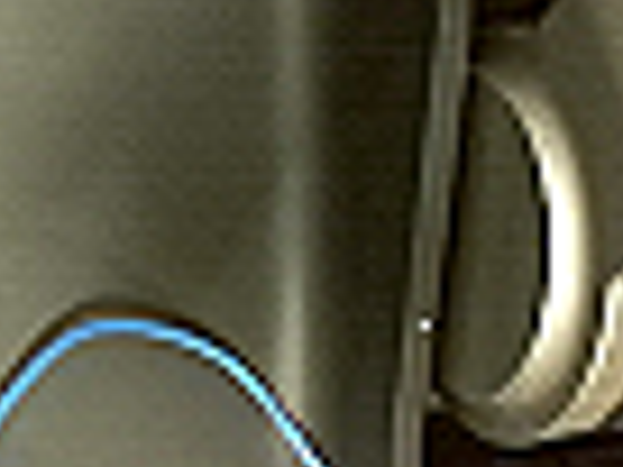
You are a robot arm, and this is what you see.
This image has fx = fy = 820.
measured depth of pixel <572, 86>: 21 cm
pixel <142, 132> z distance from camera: 25 cm
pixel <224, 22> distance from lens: 25 cm
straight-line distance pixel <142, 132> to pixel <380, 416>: 12 cm
